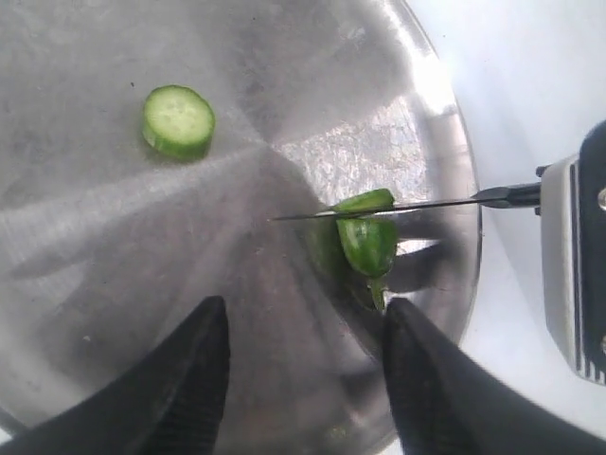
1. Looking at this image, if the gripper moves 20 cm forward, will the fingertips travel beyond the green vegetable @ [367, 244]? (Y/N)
Y
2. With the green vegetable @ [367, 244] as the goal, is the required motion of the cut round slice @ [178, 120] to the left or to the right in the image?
right
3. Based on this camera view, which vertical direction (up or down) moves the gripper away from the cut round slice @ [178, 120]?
down
